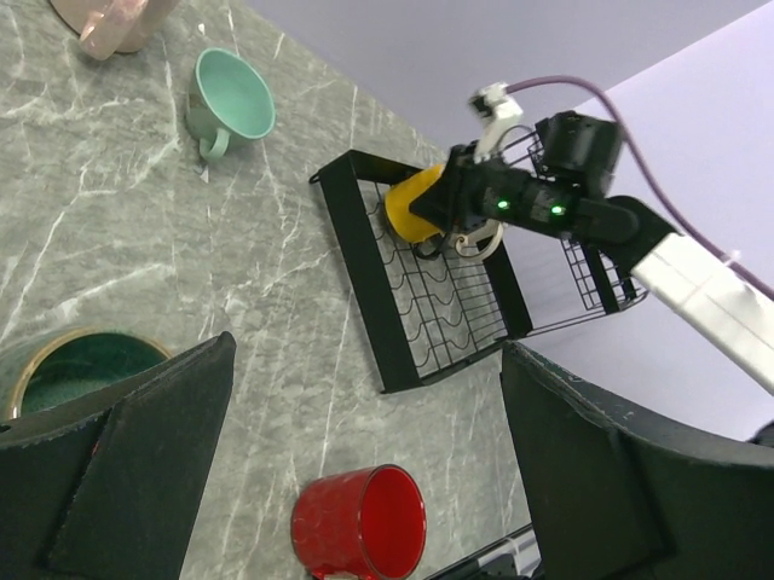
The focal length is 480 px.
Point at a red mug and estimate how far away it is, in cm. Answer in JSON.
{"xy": [358, 526], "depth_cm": 35.7}
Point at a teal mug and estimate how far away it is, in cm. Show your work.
Position in the image: (243, 93)
Edge pixels: (201, 55), (245, 142)
Size in the image = √((245 − 201)² + (142 − 55)²) = 97 px
Physical size ≈ 8.9 cm
Distance = focal length × physical size ÷ size in the image = 480 × 8.9 ÷ 97 = 44.0 cm
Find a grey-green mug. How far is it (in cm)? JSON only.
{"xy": [90, 361], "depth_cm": 30.7}
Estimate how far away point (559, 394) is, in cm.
9.9
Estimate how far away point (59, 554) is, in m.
0.07
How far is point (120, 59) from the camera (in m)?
0.43
